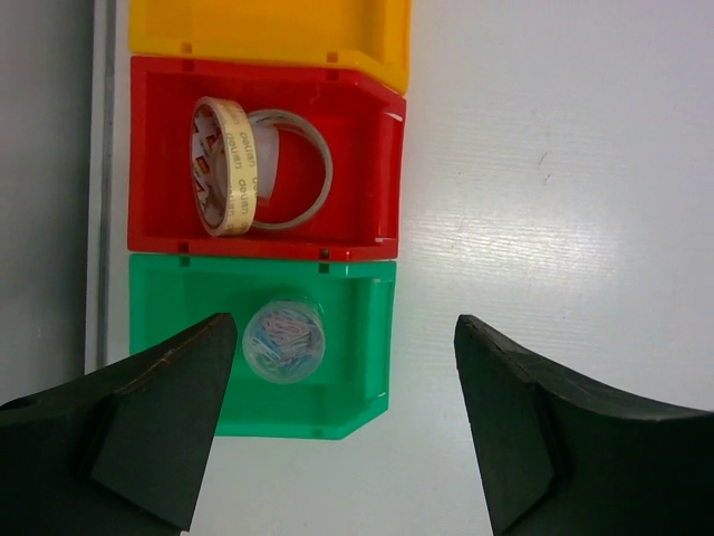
So how far away from us is point (460, 179) in this picture in centimeters? Roughly is fine. Answer: 36 centimeters.
Compute the depth of point (378, 270) in camera coordinates. Report lengths in centimeters. Roughly is fine. Answer: 31 centimeters.
Find the distance between point (158, 334) and the camera. Report lengths in centimeters. Roughly is fine. Answer: 30 centimeters.
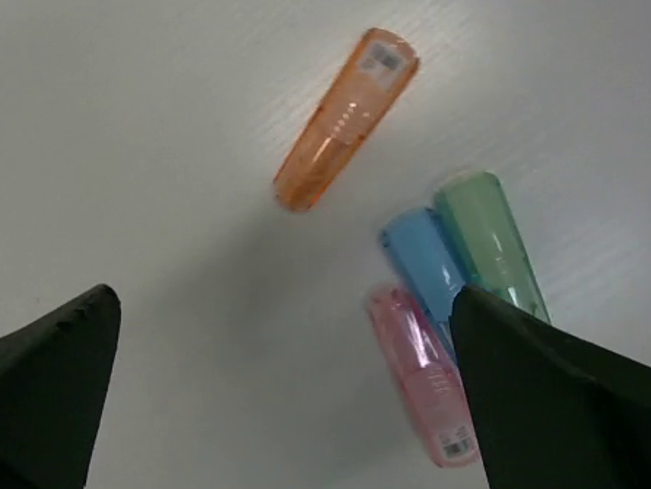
So how far away from us is point (642, 257) in this picture in centimeters? Roughly is fine. Answer: 25 centimeters.
Compute the depth of point (499, 127) in camera coordinates. Report lengths in centimeters. Roughly is fine. Answer: 24 centimeters.
Find the distance between point (66, 310) and the camera. Report lengths in centimeters. Roughly is fine. Answer: 12 centimeters.
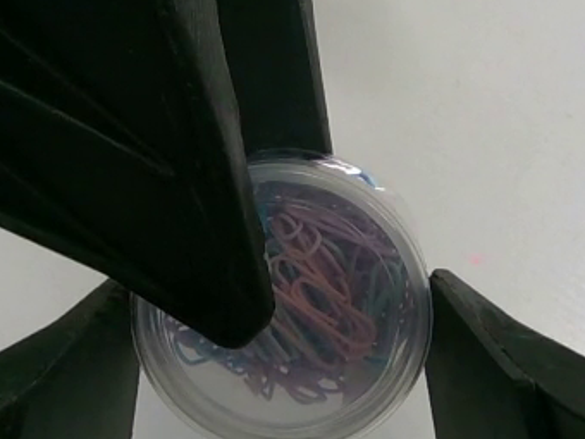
So how far away from us is point (498, 424) in this picture in centimeters? Roughly is fine. Answer: 10 centimeters.
Compute the depth of point (449, 212) in camera coordinates. Report lengths in centimeters. Roughly is fine. Answer: 31 centimeters.
Find the distance between point (336, 114) and the camera. Report lengths in centimeters. Roughly is fine. Answer: 33 centimeters.
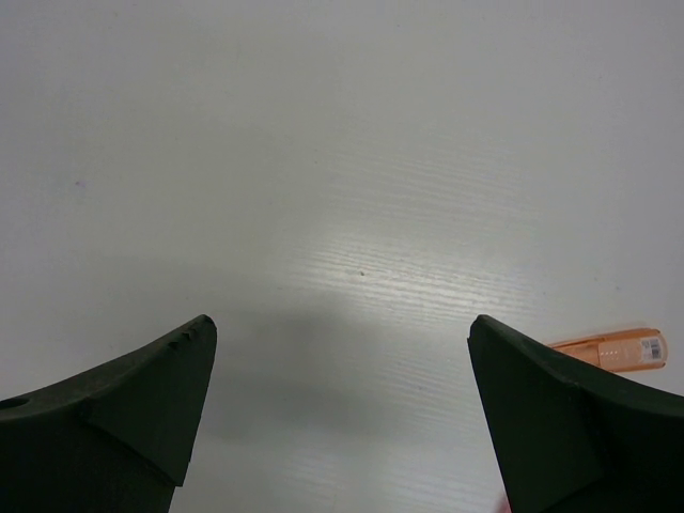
So how far away from us is point (610, 320) in this picture in centimeters? Roughly is fine. Answer: 29 centimeters.
Compute the depth of point (40, 245) in camera coordinates. Report lengths in centimeters. Roughly is fine. Answer: 27 centimeters.
Find the distance between point (483, 67) and the camera. Report lengths in centimeters. Roughly is fine. Answer: 30 centimeters.
